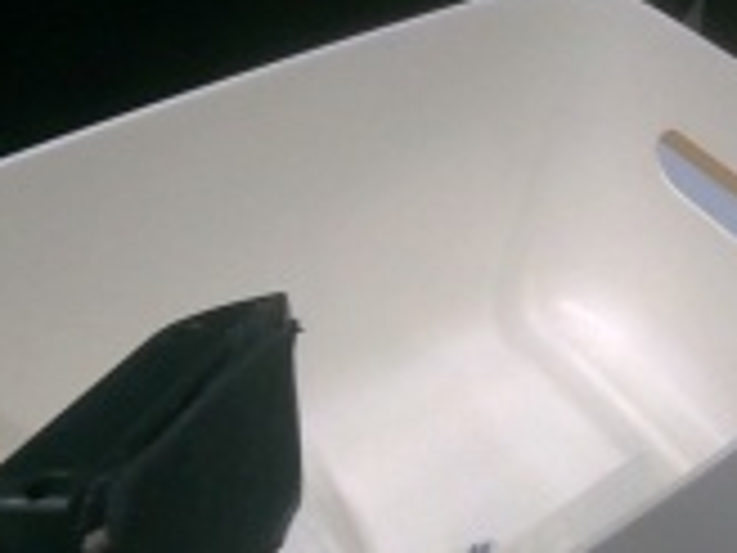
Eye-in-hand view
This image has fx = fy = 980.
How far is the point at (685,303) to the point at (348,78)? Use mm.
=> 144 mm
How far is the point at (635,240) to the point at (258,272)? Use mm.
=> 136 mm
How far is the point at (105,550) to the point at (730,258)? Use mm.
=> 289 mm
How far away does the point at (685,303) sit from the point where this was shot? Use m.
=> 0.348 m
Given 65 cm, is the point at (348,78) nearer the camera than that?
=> yes
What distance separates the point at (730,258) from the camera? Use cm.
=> 32.0 cm
